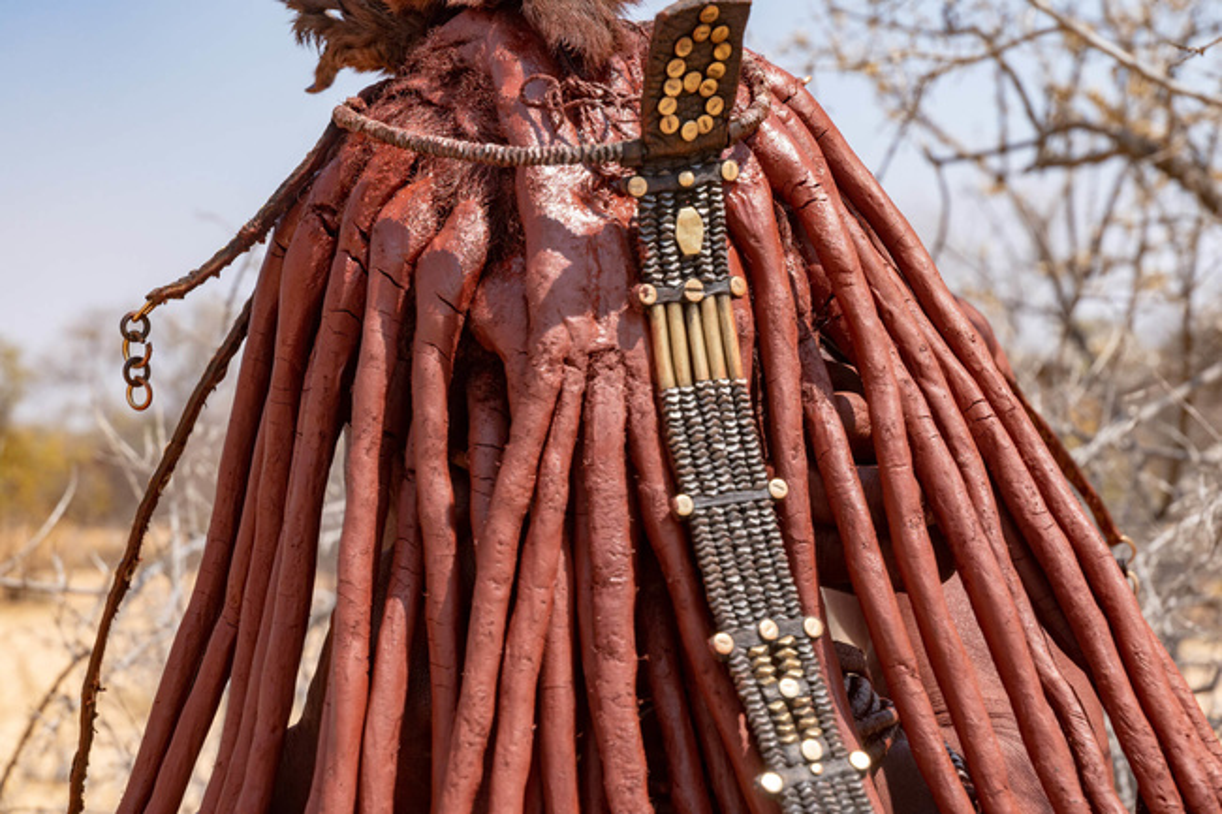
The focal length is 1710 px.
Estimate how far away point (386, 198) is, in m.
0.719
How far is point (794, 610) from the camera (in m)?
0.668
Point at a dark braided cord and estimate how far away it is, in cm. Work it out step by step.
Location: (534, 153)
Opposite edges: (335, 123), (760, 123)
Span in the image = 760 - 335 = 425 px
Real span ≈ 17.0 cm
Distance from the camera = focal length × real span / span in the image = 1710 × 17.0 / 425 = 68.4 cm
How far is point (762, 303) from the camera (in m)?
0.697
